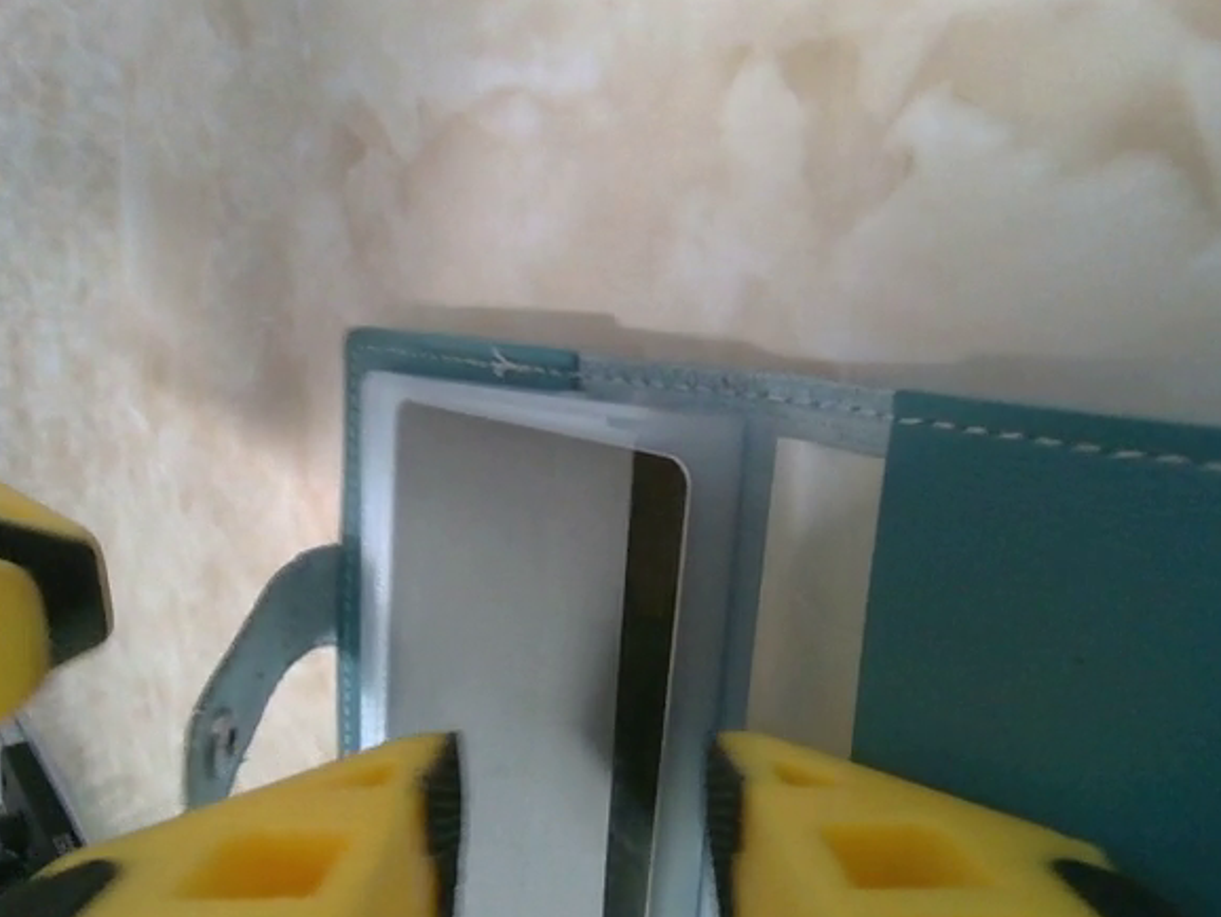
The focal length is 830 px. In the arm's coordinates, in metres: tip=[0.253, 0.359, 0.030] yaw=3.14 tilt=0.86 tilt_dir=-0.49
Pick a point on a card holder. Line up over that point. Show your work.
Card holder: at (1053, 634)
Going straight down, the gripper lands at: (655, 741)
Error right in the image: about 0.042 m
Error up in the image: about 0.021 m
Image right, in the arm's axes = (cos(yaw), sin(yaw)) = (cos(3.14), sin(3.14)) = (-1.000, 0.002)
Image up, in the arm's axes = (-sin(yaw), cos(yaw)) = (-0.002, -1.000)
Move = error right * image right + error up * image up = 0.042 * (-1.000, 0.002) + 0.021 * (-0.002, -1.000) = (-0.042, -0.021) m
Target = tip + move = (0.253, 0.359) + (-0.042, -0.021) = (0.211, 0.338) m
Distance to move = sqrt((-0.042)^2 + (-0.021)^2) = 0.047 m
Lined up before the move (within 0.02 m)? 0.047 >= 0.02, so no
